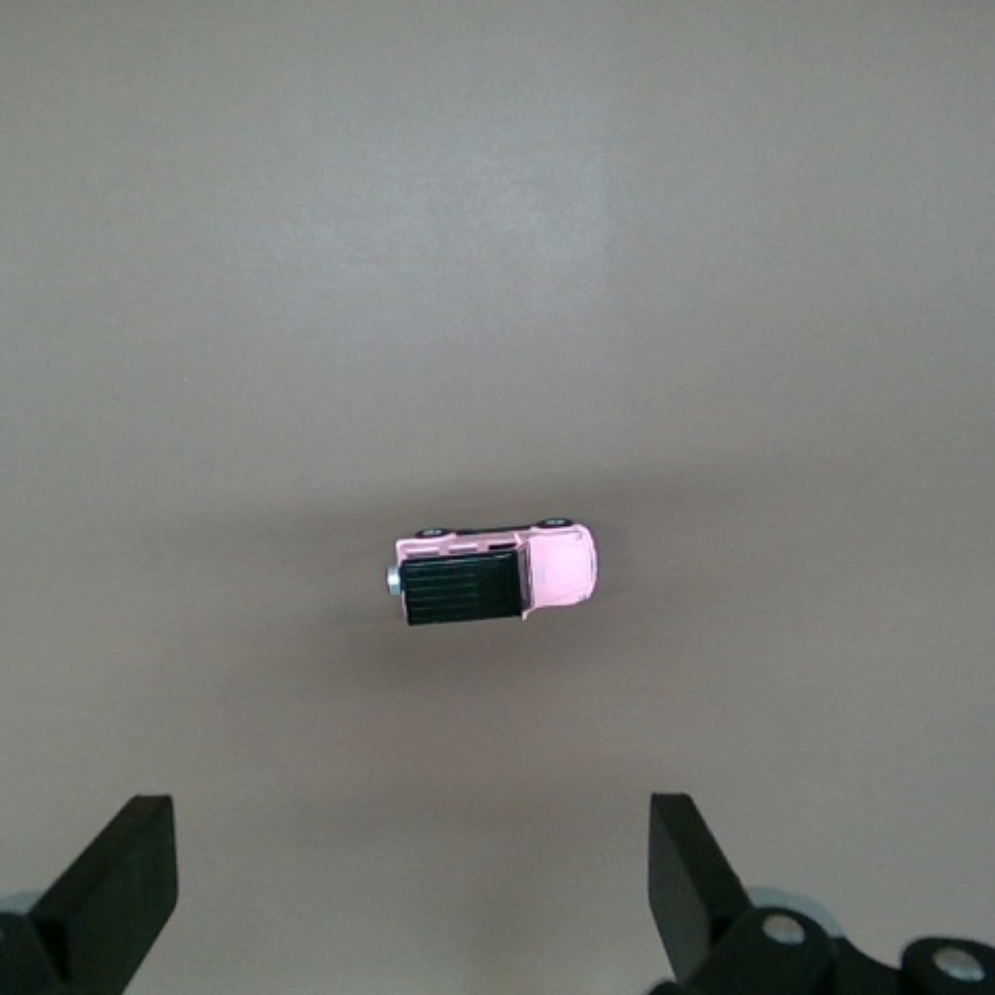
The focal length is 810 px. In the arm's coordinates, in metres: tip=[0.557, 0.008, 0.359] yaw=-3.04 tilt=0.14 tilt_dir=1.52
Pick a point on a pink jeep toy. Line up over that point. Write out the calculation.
Pink jeep toy: pixel (455, 575)
Spot straight below the gripper: (460, 475)
Offset right in the image ≈ -0.002 m
Offset up in the image ≈ -0.043 m
Image right, in the arm's axes = (cos(yaw), sin(yaw)) = (cos(-3.04), sin(-3.04)) = (-0.995, -0.101)
Image up, in the arm's axes = (-sin(yaw), cos(yaw)) = (0.101, -0.995)
Move = offset right × image right + offset up × image up = -0.002 × (-0.995, -0.101) + (-0.043) × (0.101, -0.995) = (-0.002, 0.043) m
Target = tip + move = (0.557, 0.008) + (-0.002, 0.043) = (0.555, 0.051) m
Length of the move = √((-0.002)² + 0.043²) = 0.043 m
Lined up already (within 0.02 m)? 0.043 ≥ 0.02, so no
